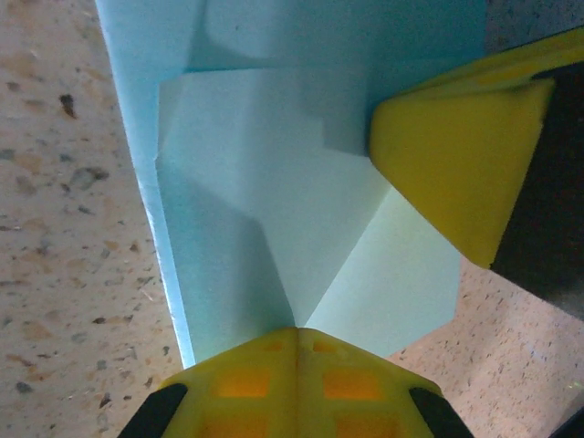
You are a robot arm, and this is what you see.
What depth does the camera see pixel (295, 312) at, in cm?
9.3 cm
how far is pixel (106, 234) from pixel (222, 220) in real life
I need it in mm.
22 mm
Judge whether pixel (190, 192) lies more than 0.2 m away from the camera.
no
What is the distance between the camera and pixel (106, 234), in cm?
6.6 cm
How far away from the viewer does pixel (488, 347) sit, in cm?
16.0 cm
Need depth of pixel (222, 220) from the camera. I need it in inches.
3.0 in
